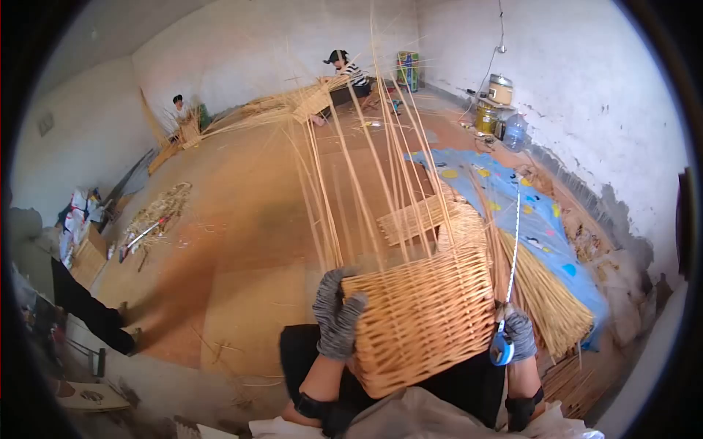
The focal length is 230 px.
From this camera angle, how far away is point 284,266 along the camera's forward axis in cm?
111.3

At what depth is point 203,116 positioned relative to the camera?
249.9cm

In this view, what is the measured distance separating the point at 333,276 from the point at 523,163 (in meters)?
1.913

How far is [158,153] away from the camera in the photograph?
2.650m

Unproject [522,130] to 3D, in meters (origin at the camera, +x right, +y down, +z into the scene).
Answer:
(1.556, -0.862, 1.452)

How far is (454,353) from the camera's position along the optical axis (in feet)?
0.950

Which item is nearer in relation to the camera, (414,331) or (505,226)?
(414,331)

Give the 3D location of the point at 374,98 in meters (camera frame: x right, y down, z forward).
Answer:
(0.276, -1.409, 2.205)

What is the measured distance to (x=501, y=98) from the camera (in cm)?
147.8

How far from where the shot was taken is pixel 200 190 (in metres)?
1.712

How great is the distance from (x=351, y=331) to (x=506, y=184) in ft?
4.729

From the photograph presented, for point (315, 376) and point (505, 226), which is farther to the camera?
point (505, 226)

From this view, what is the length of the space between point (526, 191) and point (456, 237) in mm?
714

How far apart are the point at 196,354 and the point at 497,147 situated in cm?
264.8

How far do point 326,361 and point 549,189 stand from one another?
1.806 metres

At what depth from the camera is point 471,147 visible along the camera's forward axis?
1.741 metres

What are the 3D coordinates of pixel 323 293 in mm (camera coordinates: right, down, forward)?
(-36, 92, 297)

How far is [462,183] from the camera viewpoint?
124.9cm

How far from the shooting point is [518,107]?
4.601 feet

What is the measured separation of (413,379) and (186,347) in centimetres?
108.9
